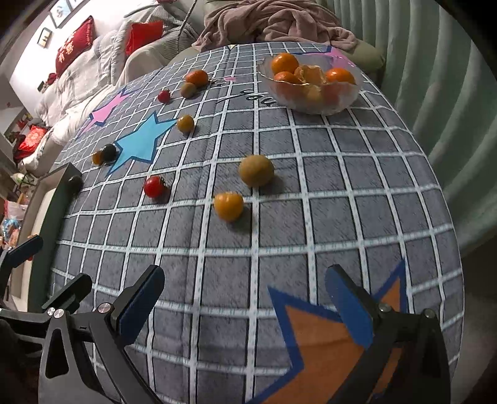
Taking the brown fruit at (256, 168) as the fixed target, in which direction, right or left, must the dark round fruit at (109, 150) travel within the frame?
Right
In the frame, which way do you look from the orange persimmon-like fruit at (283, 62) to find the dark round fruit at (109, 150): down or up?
Down
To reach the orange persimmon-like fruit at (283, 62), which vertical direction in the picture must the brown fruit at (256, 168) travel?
Up
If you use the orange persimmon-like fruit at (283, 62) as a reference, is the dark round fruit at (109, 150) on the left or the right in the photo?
Left
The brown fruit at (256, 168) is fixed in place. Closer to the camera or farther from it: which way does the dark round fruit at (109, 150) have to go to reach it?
Closer
